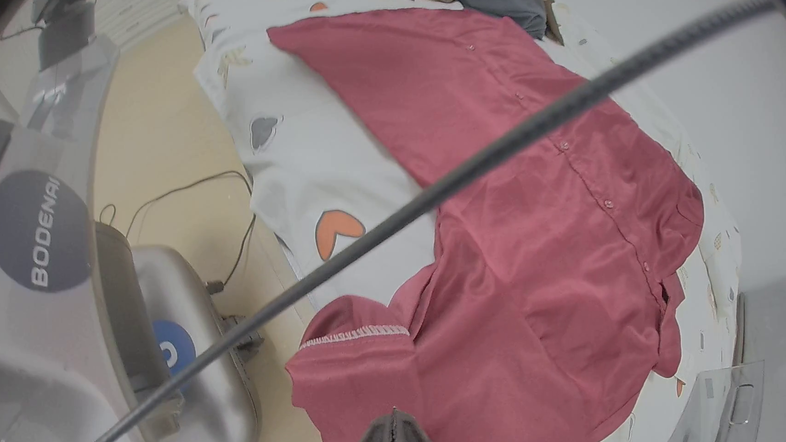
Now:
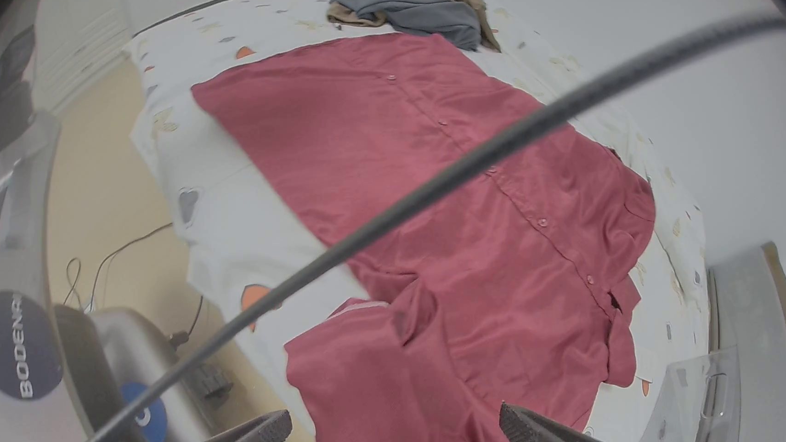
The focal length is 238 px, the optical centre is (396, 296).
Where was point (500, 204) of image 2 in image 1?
[571, 180]
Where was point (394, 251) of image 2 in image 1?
[483, 199]
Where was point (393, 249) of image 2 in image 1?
[482, 197]
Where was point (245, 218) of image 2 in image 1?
[330, 146]
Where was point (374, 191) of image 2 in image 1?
[462, 142]
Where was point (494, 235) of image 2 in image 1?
[568, 206]
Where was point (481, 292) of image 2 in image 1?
[558, 254]
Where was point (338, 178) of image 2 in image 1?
[427, 125]
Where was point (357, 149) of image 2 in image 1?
[443, 103]
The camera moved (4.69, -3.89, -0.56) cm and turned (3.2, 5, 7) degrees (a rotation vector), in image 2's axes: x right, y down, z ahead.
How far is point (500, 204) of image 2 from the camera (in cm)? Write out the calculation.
In image 1: (571, 180)
Lens distortion: too large to triangulate
Estimated depth: about 24.6 cm
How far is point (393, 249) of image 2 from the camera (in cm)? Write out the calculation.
In image 1: (482, 197)
Lens distortion: too large to triangulate
Estimated depth: about 19.6 cm
